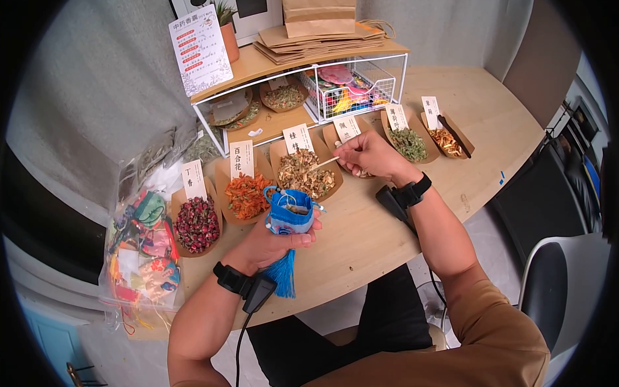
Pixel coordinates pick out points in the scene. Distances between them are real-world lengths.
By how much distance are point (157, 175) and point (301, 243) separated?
444mm

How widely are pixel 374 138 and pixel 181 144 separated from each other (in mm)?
448

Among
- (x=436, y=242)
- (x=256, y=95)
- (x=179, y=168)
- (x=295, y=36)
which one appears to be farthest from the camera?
(x=256, y=95)

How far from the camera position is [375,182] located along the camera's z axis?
1.320 feet

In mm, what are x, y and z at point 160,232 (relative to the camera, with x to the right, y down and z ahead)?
(-334, 88, 358)

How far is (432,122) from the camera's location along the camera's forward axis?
1.520 feet

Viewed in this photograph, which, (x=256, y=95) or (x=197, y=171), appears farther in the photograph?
(x=256, y=95)

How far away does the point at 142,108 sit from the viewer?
390 millimetres

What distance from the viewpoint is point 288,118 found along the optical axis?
1.574 ft

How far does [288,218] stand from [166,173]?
393mm

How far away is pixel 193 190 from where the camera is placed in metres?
0.399

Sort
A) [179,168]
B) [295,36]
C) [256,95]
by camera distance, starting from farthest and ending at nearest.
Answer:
1. [256,95]
2. [179,168]
3. [295,36]

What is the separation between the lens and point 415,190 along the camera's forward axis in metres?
0.291

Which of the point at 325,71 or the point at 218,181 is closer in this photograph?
the point at 218,181

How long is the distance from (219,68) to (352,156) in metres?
0.300

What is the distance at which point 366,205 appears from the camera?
385mm

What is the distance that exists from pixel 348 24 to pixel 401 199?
0.386 m

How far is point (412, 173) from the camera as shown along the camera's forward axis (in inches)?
11.29

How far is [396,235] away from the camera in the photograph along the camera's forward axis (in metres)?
0.351

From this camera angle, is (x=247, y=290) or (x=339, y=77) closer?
(x=247, y=290)

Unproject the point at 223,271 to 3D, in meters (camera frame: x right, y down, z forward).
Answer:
(-0.133, 0.121, 0.278)

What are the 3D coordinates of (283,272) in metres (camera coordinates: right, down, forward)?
(-0.045, 0.137, 0.331)

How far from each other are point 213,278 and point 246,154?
0.885 ft
